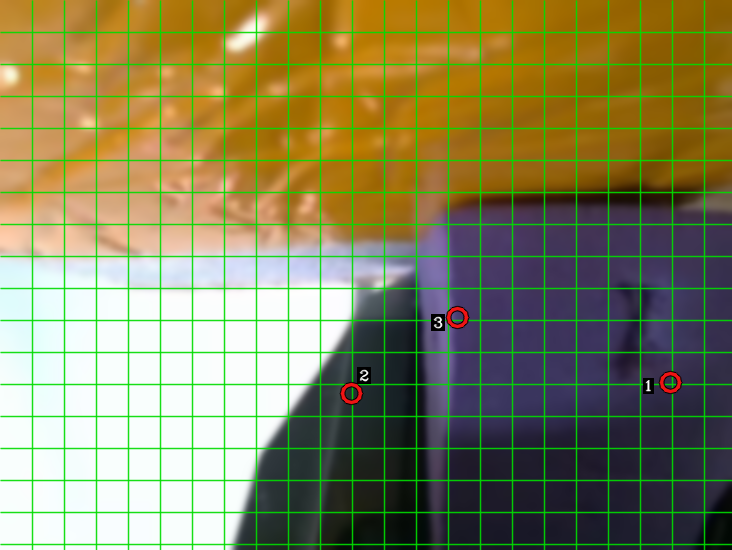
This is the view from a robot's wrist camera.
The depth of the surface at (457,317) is 5.7 centimeters.
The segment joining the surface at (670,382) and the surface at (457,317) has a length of 1.9 centimeters.
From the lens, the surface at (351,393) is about 7.1 centimeters away.
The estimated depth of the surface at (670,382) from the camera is 5.8 centimeters.
